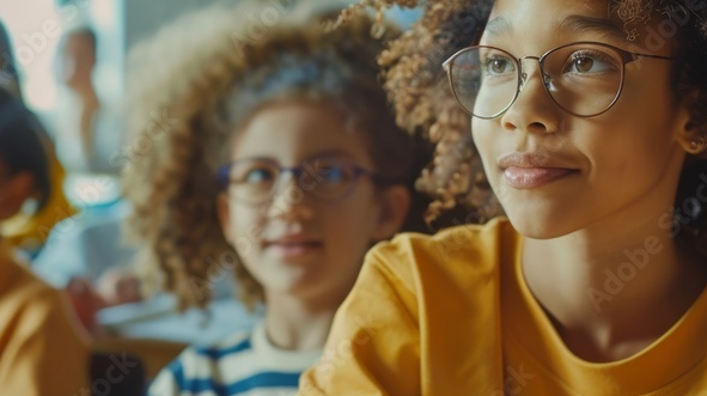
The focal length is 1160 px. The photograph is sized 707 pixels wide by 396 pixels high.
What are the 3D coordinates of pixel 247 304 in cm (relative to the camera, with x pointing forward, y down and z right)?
(177, 16, -16)

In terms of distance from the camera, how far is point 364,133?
60.7 inches

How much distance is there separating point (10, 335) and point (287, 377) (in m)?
0.54

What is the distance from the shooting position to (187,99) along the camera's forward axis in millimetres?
1713

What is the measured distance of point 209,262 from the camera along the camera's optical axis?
173 cm

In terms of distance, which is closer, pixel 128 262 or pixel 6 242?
pixel 6 242

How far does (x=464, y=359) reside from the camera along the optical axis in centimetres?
105

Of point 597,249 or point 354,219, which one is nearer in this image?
point 597,249

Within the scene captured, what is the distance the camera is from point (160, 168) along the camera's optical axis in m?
1.73

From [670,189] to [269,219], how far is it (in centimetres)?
61

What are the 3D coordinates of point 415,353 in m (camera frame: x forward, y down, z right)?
(1.04, 0.14, 0.06)

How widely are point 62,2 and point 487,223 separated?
14.9ft

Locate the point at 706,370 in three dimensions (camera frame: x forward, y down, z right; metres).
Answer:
(1.03, 0.15, 0.31)

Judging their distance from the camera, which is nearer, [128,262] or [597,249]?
[597,249]

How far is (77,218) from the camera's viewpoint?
3.26 metres

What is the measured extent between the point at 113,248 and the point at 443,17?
2.05 meters

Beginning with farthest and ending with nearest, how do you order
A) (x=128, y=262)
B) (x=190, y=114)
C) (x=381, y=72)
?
(x=128, y=262) → (x=190, y=114) → (x=381, y=72)

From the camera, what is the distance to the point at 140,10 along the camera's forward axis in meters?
5.57

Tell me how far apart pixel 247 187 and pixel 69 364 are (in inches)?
17.6

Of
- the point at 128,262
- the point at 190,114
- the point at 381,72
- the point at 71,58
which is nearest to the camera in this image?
the point at 381,72

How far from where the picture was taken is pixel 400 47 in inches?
47.9

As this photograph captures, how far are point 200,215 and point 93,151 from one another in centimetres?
256

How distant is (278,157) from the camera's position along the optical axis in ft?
5.11
